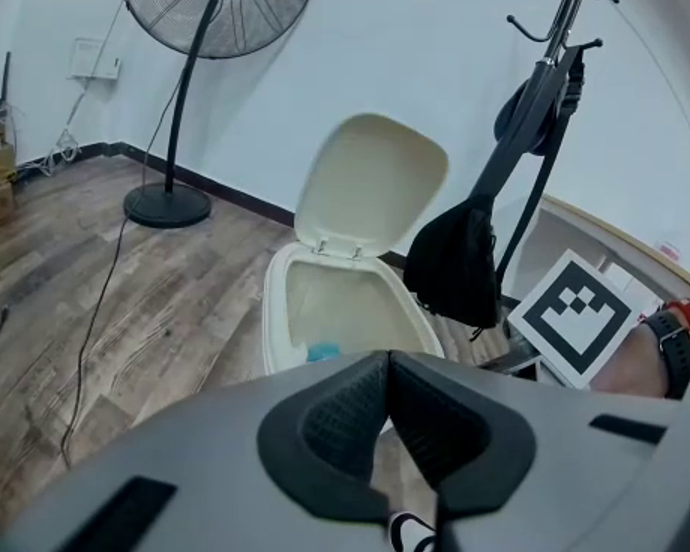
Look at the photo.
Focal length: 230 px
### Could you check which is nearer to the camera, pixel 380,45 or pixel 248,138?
Pixel 380,45

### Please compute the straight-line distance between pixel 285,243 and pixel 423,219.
0.737 metres

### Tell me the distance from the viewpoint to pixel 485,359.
0.982 metres

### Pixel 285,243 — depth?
1.131 metres

